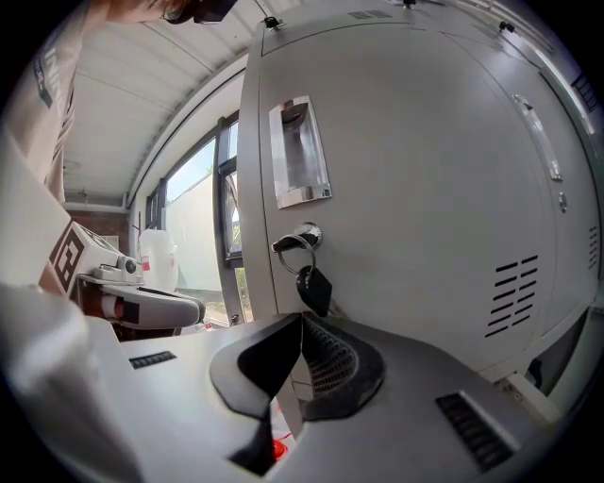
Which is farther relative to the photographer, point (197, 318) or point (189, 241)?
point (189, 241)

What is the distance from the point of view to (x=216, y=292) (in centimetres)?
125.0

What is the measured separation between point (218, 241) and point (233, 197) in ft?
1.346

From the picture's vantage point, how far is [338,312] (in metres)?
0.095

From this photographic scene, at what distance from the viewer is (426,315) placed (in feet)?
0.240

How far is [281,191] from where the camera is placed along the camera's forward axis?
0.108 meters

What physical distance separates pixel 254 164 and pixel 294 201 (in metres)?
0.060

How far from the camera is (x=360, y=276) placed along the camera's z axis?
0.294 ft

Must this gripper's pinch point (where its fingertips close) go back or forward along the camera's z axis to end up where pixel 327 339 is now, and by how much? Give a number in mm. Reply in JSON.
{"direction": "back", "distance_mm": 33}

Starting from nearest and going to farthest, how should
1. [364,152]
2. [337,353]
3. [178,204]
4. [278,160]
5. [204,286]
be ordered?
[337,353] < [364,152] < [278,160] < [204,286] < [178,204]

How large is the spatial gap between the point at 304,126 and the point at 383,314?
0.158m

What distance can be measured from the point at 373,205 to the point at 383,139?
0.167ft

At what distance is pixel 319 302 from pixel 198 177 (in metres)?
1.943

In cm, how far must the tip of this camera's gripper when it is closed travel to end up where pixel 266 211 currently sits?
8.2

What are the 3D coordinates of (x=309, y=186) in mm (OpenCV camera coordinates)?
(4, -41, 100)

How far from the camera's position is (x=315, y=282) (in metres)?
0.106

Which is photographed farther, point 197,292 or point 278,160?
point 197,292

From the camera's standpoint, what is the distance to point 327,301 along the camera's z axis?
10.4 centimetres

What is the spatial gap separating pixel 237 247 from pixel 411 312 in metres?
1.218

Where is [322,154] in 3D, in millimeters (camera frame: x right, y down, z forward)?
(14, -66, 97)

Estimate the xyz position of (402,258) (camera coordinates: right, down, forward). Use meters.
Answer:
(0.063, 0.010, 0.080)

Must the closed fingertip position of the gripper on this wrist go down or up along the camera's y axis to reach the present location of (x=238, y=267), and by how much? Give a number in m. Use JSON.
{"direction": "down", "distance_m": 0.166}

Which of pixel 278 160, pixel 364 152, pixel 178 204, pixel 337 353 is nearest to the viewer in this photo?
pixel 337 353

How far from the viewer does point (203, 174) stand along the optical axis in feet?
4.362

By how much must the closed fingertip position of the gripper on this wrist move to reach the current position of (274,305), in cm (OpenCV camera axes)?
(-1.8, 0.1, 0.8)

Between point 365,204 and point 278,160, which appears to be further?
point 278,160

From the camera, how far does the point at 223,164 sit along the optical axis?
1121 millimetres
